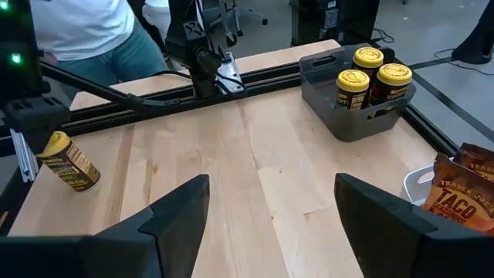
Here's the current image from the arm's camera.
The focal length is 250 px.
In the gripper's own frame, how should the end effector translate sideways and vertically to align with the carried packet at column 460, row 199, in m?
You'd move 0.216 m to the right and 0.097 m down.
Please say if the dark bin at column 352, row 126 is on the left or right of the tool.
right
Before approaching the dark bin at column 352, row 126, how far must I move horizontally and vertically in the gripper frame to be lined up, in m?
To line the gripper up with the dark bin at column 352, row 126 in its own frame, it should move 0.167 m to the right and 0.072 m down.
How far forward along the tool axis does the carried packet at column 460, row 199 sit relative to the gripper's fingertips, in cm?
12.9 cm ahead.
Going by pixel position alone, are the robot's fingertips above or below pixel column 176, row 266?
The robot's fingertips appear above pixel column 176, row 266 in the picture.
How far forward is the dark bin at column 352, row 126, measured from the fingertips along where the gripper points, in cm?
That'd be 31.0 cm.
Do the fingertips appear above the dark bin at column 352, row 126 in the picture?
No.
